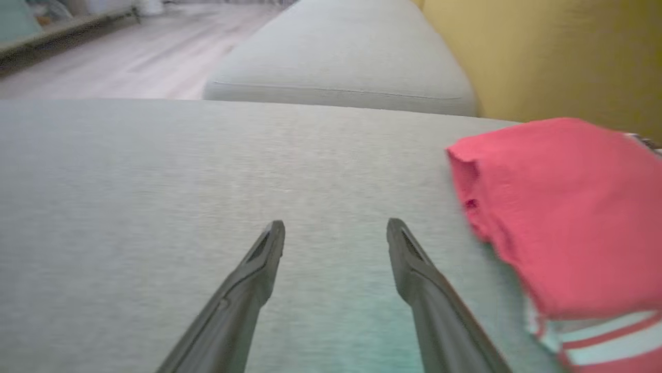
Operator: I need to know: is the spot at (x=439, y=314) over 0.04 m from the camera? True or false?
Robot: true
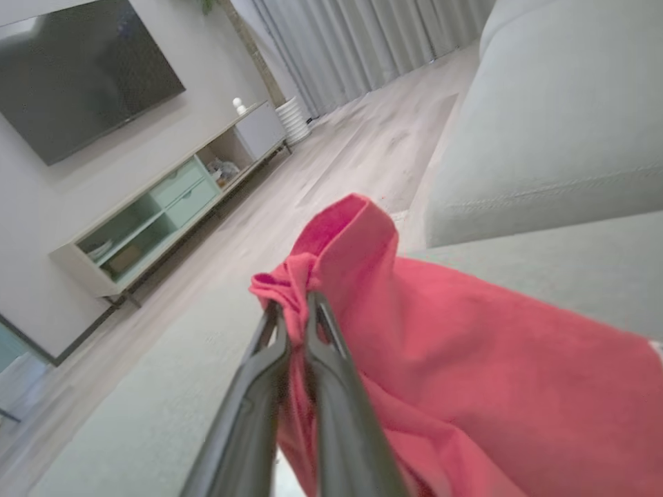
Operator: I need to know: is the spot at (x=284, y=67) over 2.8 m from the camera? True or false?
Robot: true
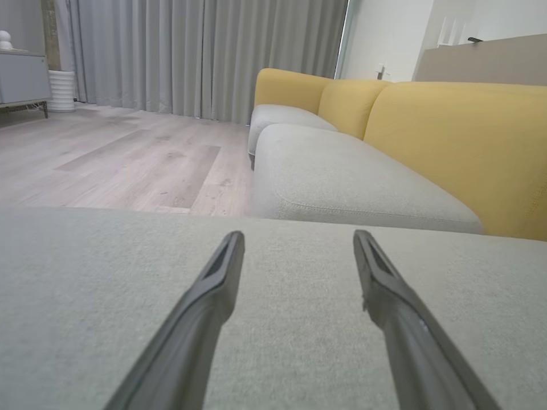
Operator: I need to know: is the spot at (x=16, y=286) over 0.1 m from the camera? True or false?
Robot: true
